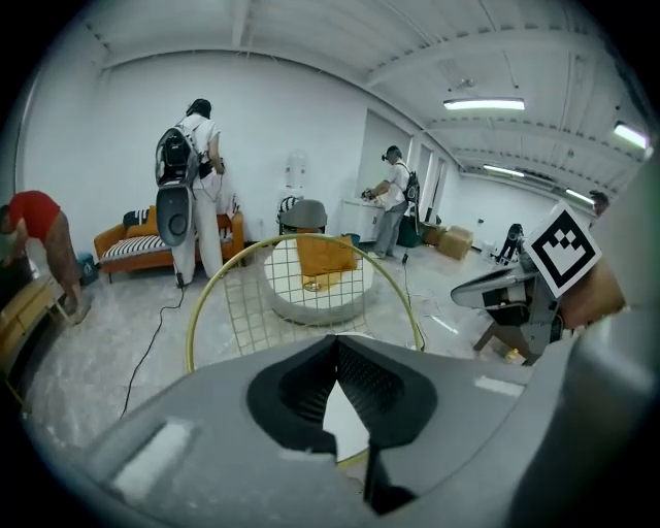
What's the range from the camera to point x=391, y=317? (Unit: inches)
It's roughly 49.2 inches from the lens.
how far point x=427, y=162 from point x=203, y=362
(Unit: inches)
Around 215.2 inches.
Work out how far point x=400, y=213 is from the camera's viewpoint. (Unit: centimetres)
209.9 centimetres, roughly.
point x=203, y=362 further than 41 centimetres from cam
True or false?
True.
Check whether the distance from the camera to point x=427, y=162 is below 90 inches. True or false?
False.
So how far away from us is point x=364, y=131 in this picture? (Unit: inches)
Approximately 88.0 inches.
